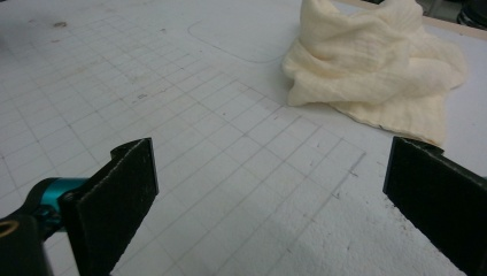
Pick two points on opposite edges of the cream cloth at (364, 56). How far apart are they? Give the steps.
Real size ≈ 16.3 cm
Edges: (297, 38), (461, 82)
Size in the image = √((461 - 297)² + (82 - 38)²) = 170 px
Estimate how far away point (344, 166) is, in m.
0.174
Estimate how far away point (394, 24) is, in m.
0.224
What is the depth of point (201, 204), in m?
0.157
